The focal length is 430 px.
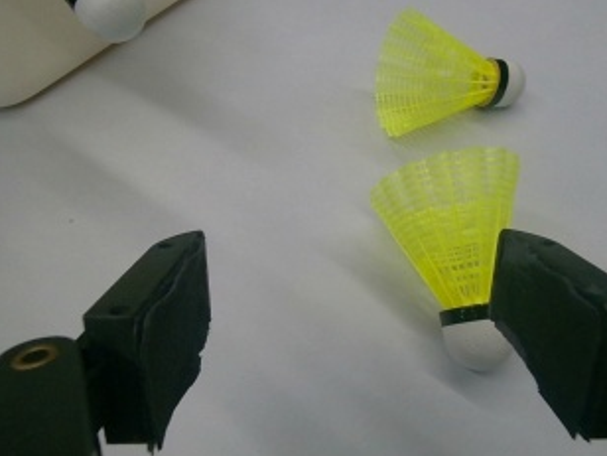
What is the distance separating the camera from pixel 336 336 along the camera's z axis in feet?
0.611

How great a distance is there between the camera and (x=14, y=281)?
0.718 ft

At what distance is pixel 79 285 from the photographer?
214mm

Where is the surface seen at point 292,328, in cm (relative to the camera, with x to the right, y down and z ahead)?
(-0.5, 4.5, 19.0)

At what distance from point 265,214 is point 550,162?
15.7 cm

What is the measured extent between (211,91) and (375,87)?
10.8 cm

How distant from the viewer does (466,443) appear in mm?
158

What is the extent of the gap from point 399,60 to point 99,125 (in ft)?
0.636

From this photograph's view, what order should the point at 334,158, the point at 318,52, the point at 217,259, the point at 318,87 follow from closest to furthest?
the point at 217,259, the point at 334,158, the point at 318,87, the point at 318,52

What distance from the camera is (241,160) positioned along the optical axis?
0.821 ft

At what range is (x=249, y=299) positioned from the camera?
0.201 meters

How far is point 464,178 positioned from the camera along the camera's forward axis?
159mm

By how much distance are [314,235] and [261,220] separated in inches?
1.18

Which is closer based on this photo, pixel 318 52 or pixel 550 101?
pixel 550 101

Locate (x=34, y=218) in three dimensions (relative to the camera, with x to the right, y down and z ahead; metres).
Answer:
(-0.150, -0.006, 0.241)

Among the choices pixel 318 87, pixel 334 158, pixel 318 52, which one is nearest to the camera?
pixel 334 158

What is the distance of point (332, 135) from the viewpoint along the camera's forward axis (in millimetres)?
255

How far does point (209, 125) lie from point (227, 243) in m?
0.090

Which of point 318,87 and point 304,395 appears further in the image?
point 318,87

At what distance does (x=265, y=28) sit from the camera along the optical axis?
1.063ft

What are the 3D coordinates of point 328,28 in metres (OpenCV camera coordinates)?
(0.018, -0.148, 0.316)

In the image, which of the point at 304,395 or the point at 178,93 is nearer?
the point at 304,395

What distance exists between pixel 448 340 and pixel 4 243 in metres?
0.230
